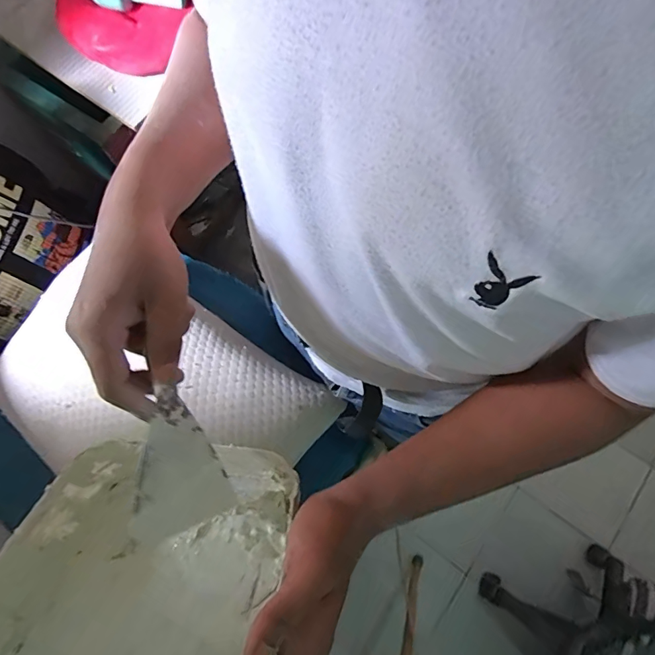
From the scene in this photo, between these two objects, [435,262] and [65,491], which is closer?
[435,262]

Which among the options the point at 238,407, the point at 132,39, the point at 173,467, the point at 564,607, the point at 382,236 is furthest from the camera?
the point at 564,607

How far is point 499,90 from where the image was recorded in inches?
5.53

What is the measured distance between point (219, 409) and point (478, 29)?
50.8 cm

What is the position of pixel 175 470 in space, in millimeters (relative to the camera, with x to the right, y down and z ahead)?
(-106, 100, 298)

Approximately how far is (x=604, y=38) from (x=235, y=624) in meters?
0.352

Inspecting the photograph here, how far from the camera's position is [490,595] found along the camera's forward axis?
1.279 meters

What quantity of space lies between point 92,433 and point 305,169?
1.707 ft

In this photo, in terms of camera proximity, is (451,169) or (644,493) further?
(644,493)

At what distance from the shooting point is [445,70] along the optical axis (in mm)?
146

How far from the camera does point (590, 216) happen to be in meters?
0.148

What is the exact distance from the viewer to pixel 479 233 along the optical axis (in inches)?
6.67

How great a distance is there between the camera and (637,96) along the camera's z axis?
12.4 cm

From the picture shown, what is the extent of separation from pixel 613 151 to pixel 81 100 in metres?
1.389

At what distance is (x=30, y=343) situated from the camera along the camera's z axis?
680 mm

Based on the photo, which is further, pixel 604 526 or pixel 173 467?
pixel 604 526

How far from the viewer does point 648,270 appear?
157mm

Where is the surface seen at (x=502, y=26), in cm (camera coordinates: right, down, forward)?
(5.4, -9.2, 13.2)

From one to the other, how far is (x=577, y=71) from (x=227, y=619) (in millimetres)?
346

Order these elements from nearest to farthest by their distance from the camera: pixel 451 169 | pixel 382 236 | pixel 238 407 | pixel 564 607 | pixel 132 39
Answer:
pixel 451 169
pixel 382 236
pixel 238 407
pixel 132 39
pixel 564 607

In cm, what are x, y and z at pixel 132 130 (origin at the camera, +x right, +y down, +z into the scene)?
(-46.7, -47.4, 102.8)

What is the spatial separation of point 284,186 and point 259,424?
1.283 feet

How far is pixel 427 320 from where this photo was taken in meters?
0.252
